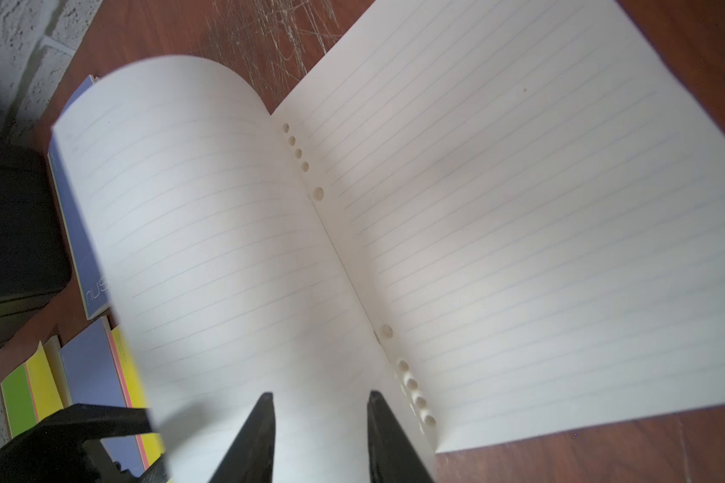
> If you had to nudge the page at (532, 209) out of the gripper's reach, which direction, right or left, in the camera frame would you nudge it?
Right
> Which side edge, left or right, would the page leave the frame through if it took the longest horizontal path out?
Left
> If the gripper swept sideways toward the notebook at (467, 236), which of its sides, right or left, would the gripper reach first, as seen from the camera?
Left
